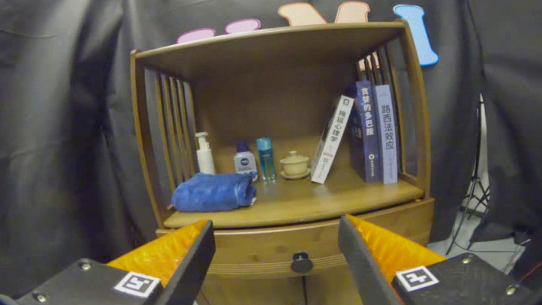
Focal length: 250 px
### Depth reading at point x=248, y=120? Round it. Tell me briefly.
Close to 76 cm.

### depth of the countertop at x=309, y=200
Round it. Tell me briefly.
51 cm or so.

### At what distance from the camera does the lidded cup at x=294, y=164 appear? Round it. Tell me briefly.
66 cm or so.

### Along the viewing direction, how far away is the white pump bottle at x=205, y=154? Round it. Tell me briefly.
Maybe 67 cm.

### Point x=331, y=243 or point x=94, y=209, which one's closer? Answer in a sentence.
Pretty sure it's point x=331, y=243.

